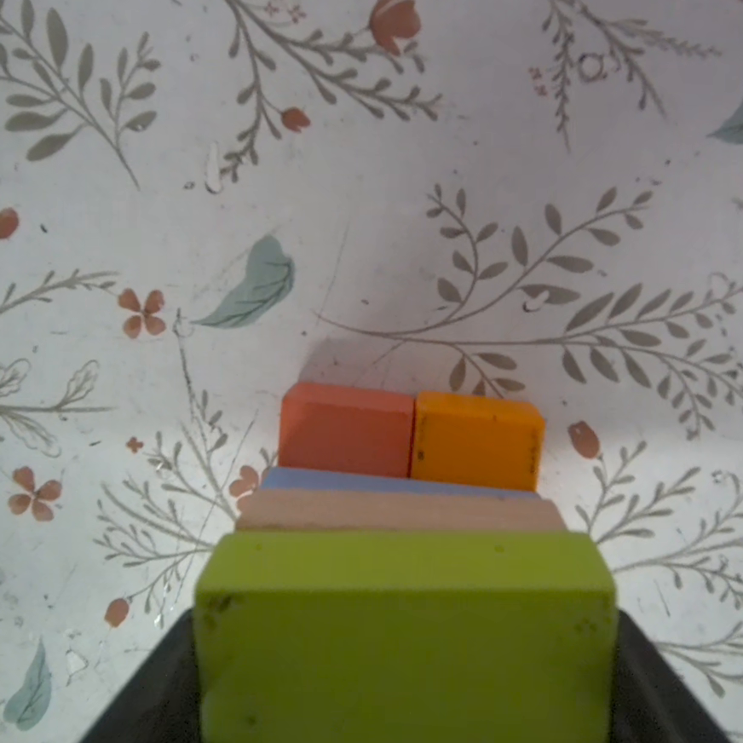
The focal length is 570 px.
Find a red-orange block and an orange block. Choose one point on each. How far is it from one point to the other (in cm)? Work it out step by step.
Red-orange block: at (345, 429), depth ≈ 12.6 cm
Orange block: at (475, 440), depth ≈ 12.6 cm
Difference in the image plane ≈ 2.9 cm
Depth difference = 12.6 - 12.6 = 0.0 cm
Total distance = √(difference in the image plane² + depth difference²) = √(2.9² + 0.0²) = 2.9 cm
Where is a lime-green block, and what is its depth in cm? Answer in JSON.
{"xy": [402, 687], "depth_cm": 8.1}
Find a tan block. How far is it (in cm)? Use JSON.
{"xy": [392, 512], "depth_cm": 10.6}
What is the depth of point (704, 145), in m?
0.130
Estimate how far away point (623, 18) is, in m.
0.128
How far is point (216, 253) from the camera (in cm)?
13.8
